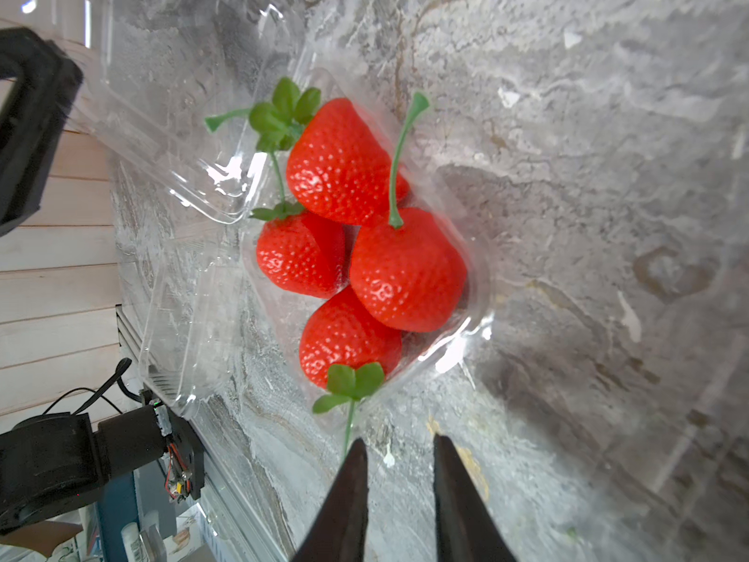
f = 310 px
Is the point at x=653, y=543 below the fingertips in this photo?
yes
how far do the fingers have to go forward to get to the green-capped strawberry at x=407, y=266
1.0 in
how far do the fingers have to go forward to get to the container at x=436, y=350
1.5 in
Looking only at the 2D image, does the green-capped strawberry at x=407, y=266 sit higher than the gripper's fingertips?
yes
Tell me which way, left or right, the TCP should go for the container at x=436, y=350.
right
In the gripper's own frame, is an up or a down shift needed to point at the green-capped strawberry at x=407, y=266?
up
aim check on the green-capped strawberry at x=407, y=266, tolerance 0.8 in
no
